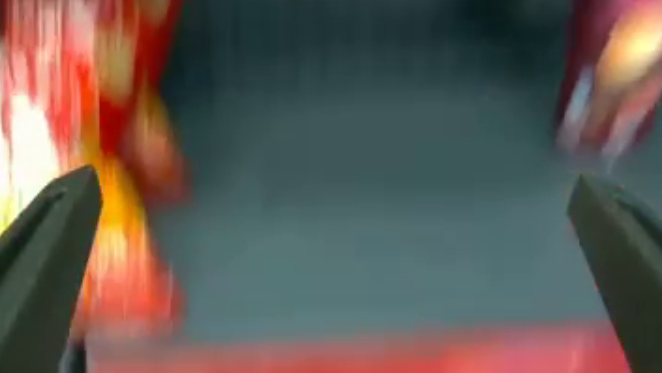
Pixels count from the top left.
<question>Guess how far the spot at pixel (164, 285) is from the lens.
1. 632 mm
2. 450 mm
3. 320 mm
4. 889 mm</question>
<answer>3</answer>
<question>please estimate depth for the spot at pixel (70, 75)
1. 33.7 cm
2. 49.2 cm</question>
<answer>1</answer>
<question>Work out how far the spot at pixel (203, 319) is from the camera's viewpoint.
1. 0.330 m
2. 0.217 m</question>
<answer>1</answer>
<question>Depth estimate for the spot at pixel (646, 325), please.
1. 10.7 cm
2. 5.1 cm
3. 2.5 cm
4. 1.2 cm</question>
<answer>1</answer>
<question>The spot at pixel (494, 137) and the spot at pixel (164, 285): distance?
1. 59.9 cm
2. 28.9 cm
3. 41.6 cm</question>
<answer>2</answer>
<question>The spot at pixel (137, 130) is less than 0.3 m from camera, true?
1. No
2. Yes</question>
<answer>1</answer>
